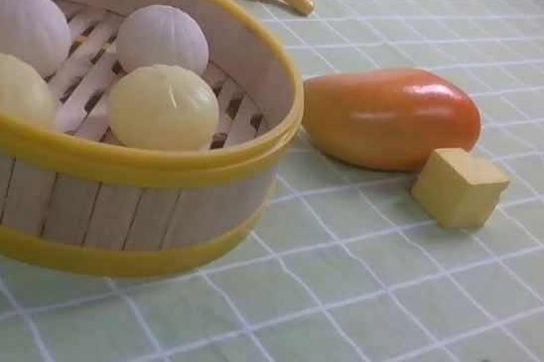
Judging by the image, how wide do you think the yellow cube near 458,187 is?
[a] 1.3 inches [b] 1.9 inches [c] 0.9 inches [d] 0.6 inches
[b] 1.9 inches
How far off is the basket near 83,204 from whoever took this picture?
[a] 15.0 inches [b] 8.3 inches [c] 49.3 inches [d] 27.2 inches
[a] 15.0 inches
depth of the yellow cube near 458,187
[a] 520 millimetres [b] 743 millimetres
[a] 520 millimetres
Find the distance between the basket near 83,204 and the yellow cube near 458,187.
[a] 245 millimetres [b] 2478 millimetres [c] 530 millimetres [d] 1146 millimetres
[a] 245 millimetres
